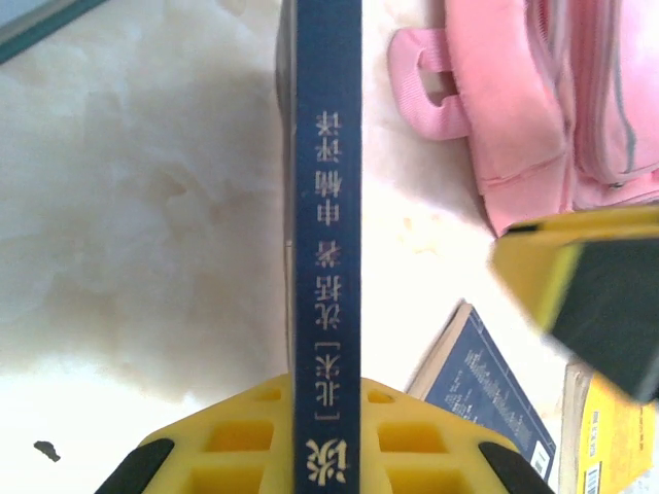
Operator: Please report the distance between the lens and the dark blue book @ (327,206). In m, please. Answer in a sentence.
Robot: Looking through the camera, the dark blue book @ (327,206) is about 0.053 metres away.
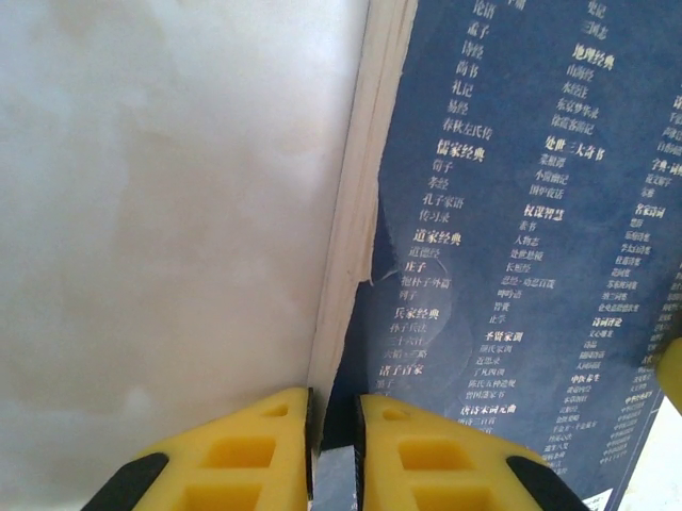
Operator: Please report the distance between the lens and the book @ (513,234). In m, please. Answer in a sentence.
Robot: Looking through the camera, the book @ (513,234) is about 0.099 metres away.
